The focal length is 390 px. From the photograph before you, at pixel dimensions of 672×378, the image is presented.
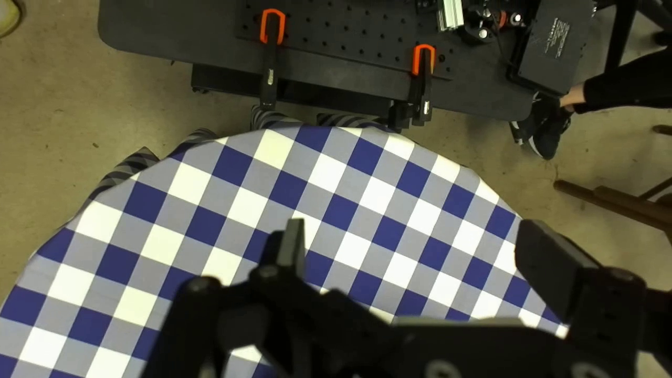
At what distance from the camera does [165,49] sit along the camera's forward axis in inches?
18.89

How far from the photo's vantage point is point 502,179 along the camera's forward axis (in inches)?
57.31

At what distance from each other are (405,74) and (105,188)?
1.533ft

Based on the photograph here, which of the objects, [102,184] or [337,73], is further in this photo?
[102,184]

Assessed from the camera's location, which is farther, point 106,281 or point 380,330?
point 106,281

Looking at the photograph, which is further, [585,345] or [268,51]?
[268,51]

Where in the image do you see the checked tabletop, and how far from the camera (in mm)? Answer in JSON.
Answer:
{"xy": [357, 204], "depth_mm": 558}

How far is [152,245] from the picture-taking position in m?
0.508

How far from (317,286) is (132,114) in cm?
92.5

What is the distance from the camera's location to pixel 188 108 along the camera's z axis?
1.193 m

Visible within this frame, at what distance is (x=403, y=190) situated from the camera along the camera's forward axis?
1.867 feet

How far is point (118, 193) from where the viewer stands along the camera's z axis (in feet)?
1.618

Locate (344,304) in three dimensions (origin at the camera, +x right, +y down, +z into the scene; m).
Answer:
(0.002, 0.028, 0.095)

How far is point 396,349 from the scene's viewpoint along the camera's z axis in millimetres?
79

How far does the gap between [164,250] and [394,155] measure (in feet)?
1.120

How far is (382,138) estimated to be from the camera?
554mm

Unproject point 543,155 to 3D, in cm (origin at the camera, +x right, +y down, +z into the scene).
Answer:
(74.1, -12.8, 138.3)

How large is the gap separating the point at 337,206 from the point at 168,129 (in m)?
0.848
